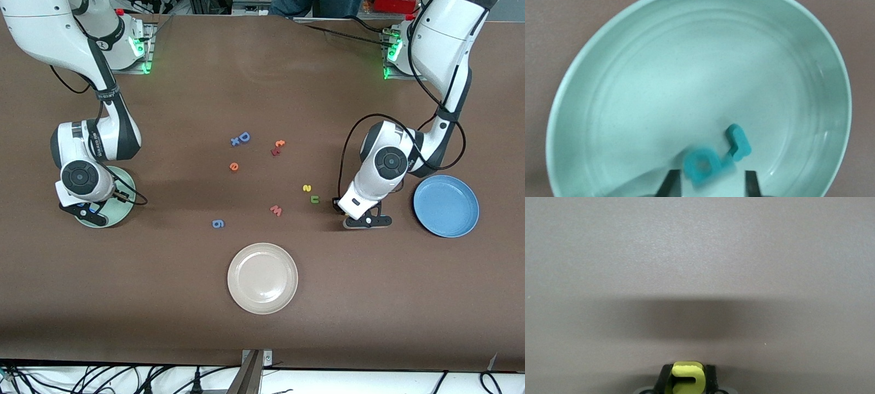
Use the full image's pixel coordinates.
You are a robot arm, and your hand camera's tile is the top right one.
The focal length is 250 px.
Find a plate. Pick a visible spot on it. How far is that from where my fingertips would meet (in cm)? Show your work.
Where the fingertips would meet: pixel (714, 184), depth: about 16.4 cm
Plate: pixel (684, 67), depth: about 16.0 cm
Forward = object depth - fingertip depth = 16.0 - 16.4 = -0.4 cm
Right of the fingertips: about -1.9 cm
Down from the fingertips: about -7.7 cm
Total distance = sqrt(forward^2 + right^2 + down^2) = sqrt((-0.4)^2 + (-1.9)^2 + (-7.7)^2) = 7.9 cm
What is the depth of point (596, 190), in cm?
15.0
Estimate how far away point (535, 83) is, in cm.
14.0
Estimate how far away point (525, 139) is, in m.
0.144
